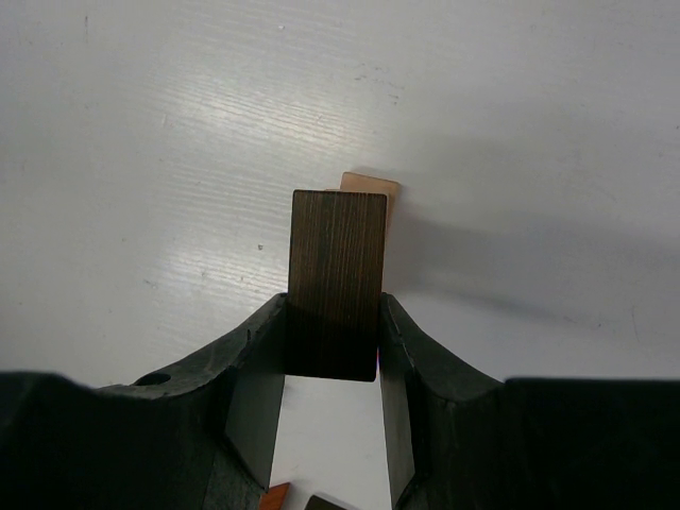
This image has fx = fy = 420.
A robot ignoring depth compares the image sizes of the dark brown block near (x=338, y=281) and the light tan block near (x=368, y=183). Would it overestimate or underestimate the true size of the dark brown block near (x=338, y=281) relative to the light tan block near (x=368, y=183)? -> overestimate
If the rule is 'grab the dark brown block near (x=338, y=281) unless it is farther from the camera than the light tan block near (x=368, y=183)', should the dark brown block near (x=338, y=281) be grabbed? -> yes
